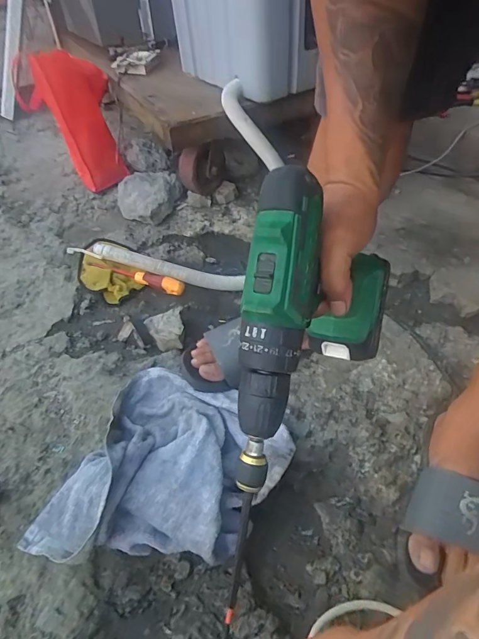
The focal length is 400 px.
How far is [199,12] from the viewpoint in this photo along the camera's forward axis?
2.975 ft

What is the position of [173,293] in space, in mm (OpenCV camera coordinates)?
(-140, -55, 856)

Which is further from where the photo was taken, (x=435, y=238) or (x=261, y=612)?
(x=435, y=238)

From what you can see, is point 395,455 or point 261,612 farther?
point 395,455

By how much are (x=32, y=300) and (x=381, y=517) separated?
74.7cm

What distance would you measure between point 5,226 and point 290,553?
1017 millimetres

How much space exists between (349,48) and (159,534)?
0.525m

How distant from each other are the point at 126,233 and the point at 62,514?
0.699 meters

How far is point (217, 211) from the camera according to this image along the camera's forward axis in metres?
1.044

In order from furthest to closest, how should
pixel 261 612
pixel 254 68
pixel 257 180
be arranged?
pixel 257 180
pixel 254 68
pixel 261 612

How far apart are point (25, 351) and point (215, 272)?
43.4 cm

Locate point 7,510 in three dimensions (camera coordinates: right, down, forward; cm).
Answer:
(-30.7, 25.3, 53.6)

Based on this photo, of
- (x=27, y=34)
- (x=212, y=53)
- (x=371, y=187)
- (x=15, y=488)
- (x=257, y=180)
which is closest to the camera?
(x=371, y=187)

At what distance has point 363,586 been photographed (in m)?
0.457

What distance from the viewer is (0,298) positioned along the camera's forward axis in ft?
2.781

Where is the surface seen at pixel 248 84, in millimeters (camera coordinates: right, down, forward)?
(20, -502, 866)

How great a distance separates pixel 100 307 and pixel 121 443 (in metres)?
0.389

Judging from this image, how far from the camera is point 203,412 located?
0.581 m

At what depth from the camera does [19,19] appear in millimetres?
1356

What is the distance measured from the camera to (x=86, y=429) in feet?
2.049

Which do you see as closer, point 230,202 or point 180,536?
point 180,536

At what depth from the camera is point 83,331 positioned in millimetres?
780

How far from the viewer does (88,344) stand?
74.9cm
